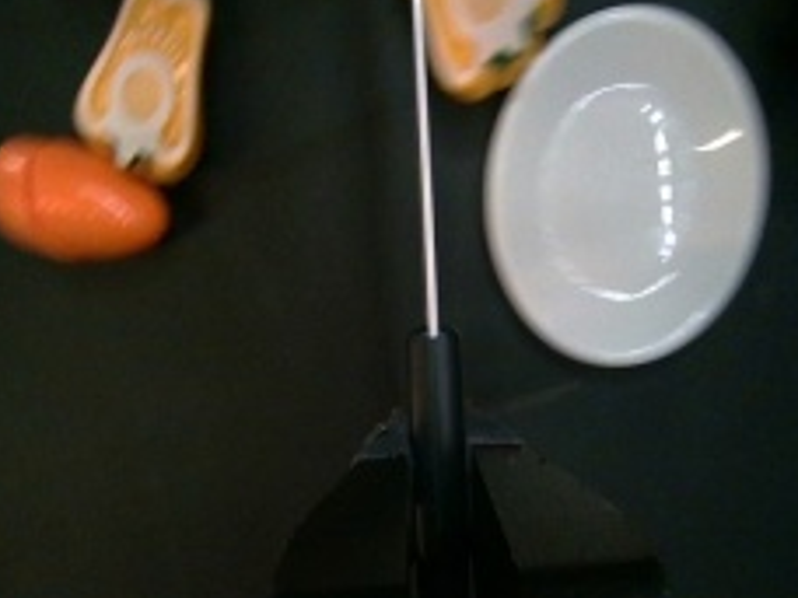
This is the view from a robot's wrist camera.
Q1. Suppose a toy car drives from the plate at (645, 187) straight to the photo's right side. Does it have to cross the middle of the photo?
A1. no

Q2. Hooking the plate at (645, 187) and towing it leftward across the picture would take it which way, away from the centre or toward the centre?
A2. toward the centre

